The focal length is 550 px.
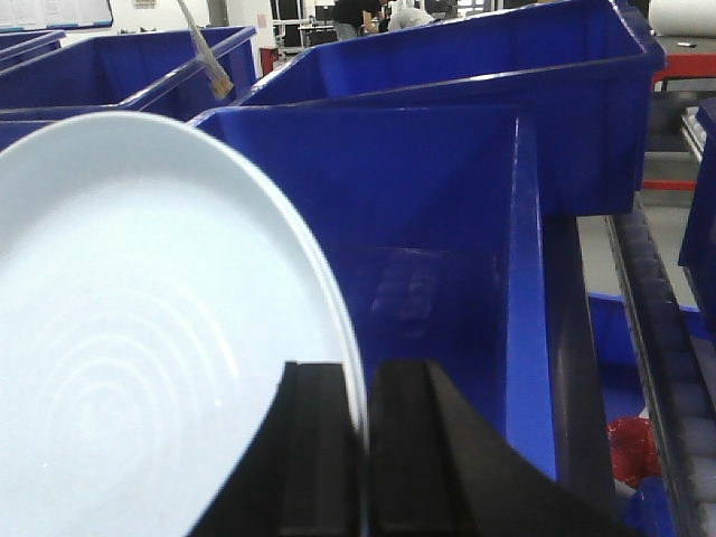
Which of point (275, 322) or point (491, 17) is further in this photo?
point (491, 17)

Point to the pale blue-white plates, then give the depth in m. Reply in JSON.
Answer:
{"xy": [147, 337], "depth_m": 0.164}

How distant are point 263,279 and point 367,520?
85 millimetres

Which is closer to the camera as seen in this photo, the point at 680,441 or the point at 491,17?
the point at 680,441

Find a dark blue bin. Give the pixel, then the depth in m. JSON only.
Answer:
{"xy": [448, 224], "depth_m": 0.604}

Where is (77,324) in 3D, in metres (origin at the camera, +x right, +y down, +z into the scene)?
(-0.086, 0.023, 0.172)

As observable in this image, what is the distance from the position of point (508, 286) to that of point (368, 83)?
68.6 cm

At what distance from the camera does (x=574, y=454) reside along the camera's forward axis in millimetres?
378

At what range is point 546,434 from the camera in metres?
0.208

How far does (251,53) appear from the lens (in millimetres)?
1102

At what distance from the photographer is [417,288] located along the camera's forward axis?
0.574 m

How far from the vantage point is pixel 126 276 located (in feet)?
0.538

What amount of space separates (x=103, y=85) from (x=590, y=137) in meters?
1.033

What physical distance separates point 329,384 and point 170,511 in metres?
0.086

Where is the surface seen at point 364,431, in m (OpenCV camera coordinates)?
(0.001, 0.032, 0.098)

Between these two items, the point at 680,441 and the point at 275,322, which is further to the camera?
the point at 680,441

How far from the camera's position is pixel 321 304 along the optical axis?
14.6 cm

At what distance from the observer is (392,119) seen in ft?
1.849

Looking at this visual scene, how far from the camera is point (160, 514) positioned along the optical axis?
158 millimetres
